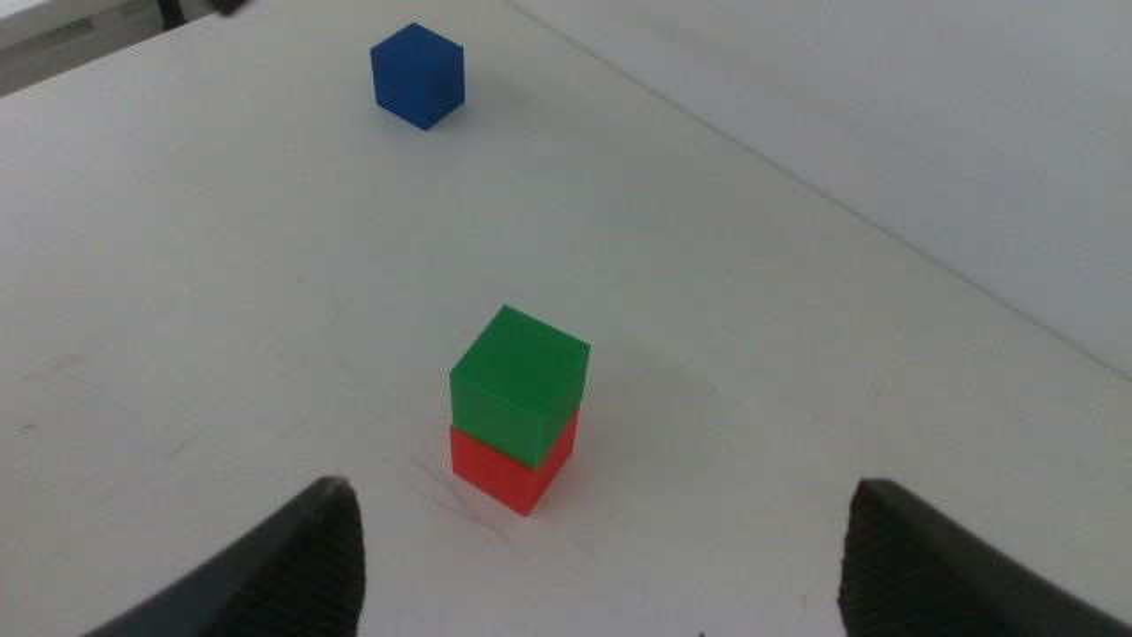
For a two-finger grasp, how wide is the blue cube located at (420, 76)?
Answer:
7.9 cm.
Which of the green cube located at (517, 384) and the blue cube located at (420, 76) is at the front, depth-wise?
Answer:
The green cube.
Estimate, in the real 3D scene, the distance from the red cube located at (510, 468) to the green cube located at (517, 384).
Answer:
5.7 cm.
